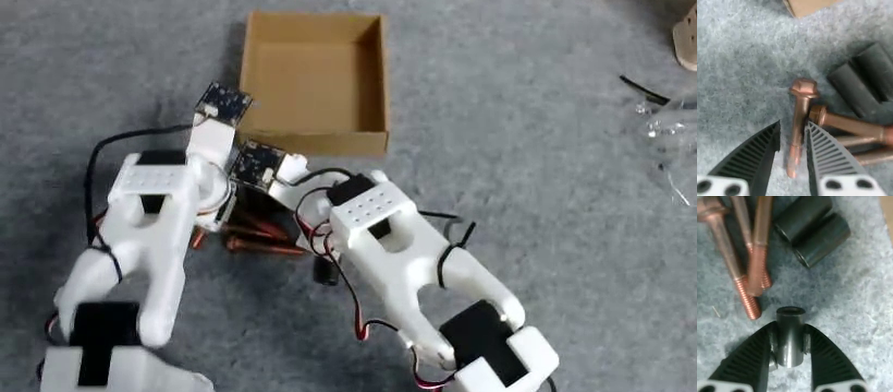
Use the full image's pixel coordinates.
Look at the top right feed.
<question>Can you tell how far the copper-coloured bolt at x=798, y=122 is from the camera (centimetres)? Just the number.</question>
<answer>12.4</answer>
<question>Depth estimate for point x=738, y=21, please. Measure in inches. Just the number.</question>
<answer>4.8</answer>
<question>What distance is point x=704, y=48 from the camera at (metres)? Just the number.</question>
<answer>0.128</answer>
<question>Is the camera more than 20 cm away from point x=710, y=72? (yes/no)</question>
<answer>No</answer>
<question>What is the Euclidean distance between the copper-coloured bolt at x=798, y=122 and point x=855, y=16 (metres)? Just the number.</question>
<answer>0.076</answer>
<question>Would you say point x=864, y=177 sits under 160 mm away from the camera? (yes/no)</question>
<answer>Yes</answer>
